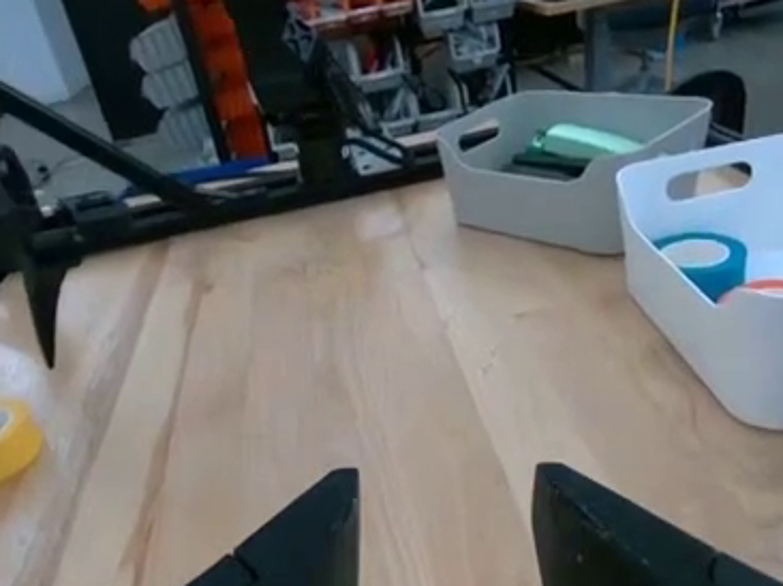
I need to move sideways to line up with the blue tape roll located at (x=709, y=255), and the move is 20.1 cm to the right.
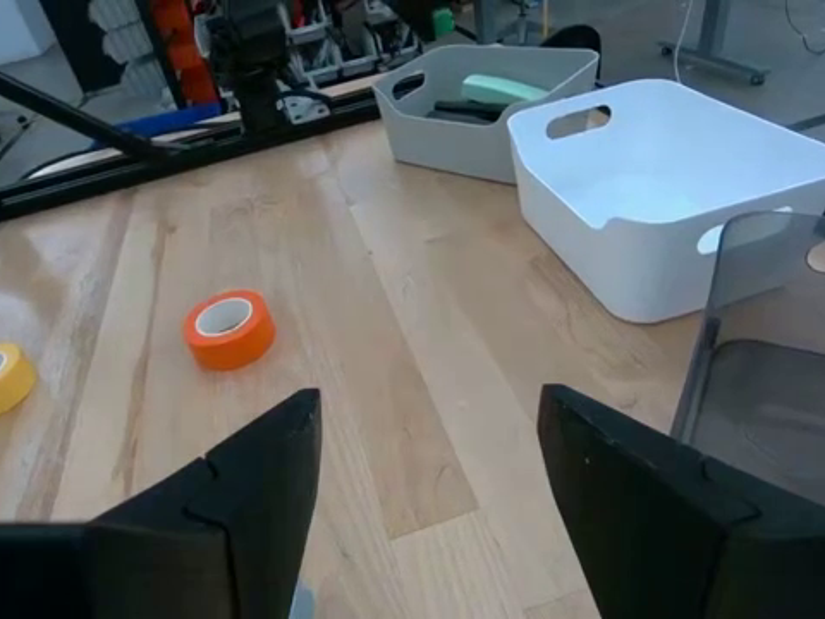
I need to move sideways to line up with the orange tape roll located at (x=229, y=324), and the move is 11.7 cm to the left.
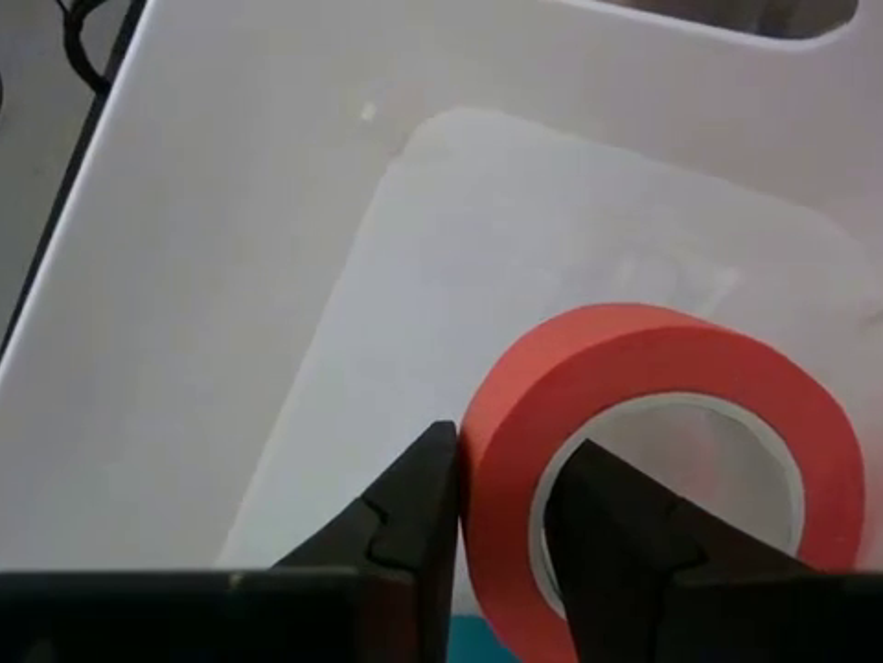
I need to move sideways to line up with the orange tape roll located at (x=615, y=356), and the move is 1.6 cm to the right.
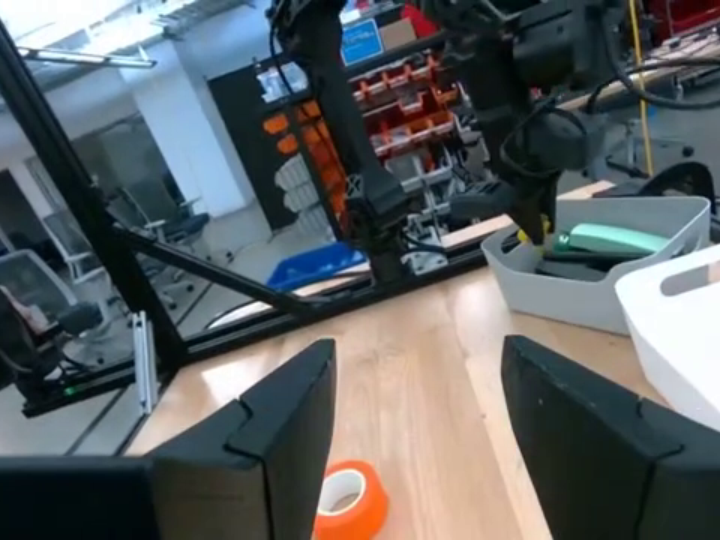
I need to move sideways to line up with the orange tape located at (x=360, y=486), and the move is 1.7 cm to the left.
